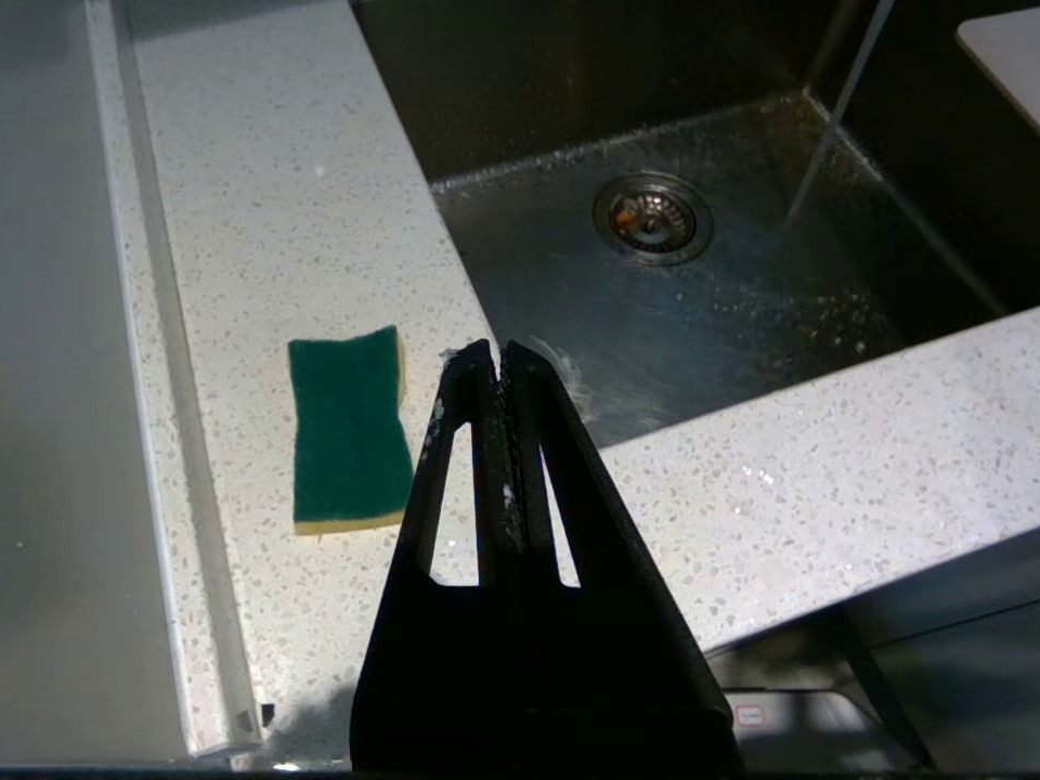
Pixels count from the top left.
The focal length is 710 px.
[request] Tell me how wide the green sponge is.
A) 11 cm B) 2 cm C) 5 cm D) 25 cm
[reply] C
[request] Tell me how wide the round drain is.
A) 12 cm B) 22 cm
[reply] A
[request] The round drain is how far from the camera?
A) 105 cm B) 71 cm
[reply] B
[request] Depth of the green sponge from the viewer?
A) 63 cm B) 119 cm C) 227 cm D) 33 cm
[reply] D
